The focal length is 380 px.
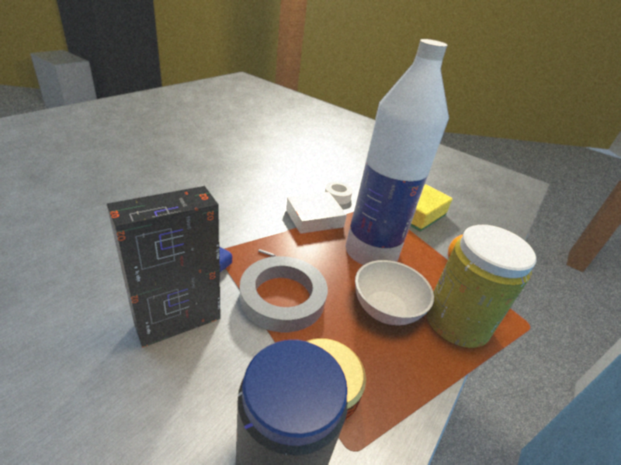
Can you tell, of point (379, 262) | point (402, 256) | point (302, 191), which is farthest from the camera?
point (302, 191)

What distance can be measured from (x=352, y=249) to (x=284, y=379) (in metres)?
0.340

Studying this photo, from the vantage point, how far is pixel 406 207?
0.521 metres

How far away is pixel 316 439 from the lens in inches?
9.90

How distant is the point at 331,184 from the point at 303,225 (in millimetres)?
151

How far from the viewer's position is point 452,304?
45.8 centimetres

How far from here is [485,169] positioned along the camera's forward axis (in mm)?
939

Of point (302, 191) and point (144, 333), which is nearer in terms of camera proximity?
point (144, 333)

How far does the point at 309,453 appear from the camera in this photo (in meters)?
0.253

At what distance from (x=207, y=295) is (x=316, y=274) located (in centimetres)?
15.3

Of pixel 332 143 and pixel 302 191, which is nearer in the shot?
pixel 302 191

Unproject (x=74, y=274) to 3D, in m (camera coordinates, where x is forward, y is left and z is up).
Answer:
(0.498, 0.310, -0.055)

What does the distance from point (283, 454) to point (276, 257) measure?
1.016 feet

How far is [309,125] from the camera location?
1015 mm

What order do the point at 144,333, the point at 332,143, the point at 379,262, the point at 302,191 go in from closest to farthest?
the point at 144,333, the point at 379,262, the point at 302,191, the point at 332,143

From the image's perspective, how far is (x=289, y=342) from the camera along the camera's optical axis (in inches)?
11.71

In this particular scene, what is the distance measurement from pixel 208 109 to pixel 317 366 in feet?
2.922

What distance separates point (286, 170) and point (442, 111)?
0.405 metres

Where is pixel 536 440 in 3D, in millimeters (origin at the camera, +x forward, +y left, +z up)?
(1249, -744, -686)

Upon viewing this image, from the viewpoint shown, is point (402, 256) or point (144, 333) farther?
point (402, 256)

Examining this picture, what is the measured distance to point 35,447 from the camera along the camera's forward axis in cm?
33.5

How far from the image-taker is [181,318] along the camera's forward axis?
17.01 inches

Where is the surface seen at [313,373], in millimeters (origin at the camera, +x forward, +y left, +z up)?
(278, -2, -104)
